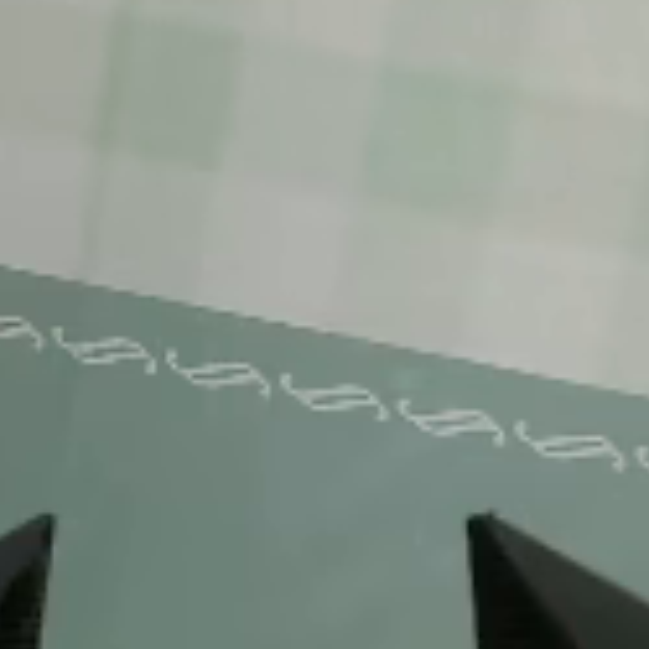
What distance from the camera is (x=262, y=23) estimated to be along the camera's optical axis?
35.6 centimetres

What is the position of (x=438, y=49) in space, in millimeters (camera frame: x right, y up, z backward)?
(34, 82, -355)

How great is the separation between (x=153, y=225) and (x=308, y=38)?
7.4 centimetres

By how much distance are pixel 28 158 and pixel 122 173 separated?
1.17 inches

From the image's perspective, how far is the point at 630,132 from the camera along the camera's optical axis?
357 millimetres

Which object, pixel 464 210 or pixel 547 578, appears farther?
pixel 464 210

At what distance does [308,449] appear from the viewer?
37.3 cm

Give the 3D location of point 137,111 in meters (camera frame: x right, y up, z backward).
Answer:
(-0.057, 0.065, -0.361)

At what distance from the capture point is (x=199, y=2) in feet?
1.166

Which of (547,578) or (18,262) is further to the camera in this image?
(18,262)

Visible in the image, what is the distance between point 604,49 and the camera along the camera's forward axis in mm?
354

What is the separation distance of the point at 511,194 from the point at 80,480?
161 mm

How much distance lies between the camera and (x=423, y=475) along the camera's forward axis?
1.223 feet

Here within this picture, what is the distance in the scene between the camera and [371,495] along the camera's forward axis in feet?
1.227

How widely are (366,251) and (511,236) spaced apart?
0.044 meters

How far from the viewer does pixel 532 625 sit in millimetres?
168

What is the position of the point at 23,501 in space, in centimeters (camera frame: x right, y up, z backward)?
(-9.6, -5.7, -37.6)

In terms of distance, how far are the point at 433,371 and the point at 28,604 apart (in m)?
0.210

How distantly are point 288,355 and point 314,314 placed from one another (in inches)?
0.60

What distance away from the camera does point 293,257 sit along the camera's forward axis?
365 mm

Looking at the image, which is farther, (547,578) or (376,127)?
(376,127)
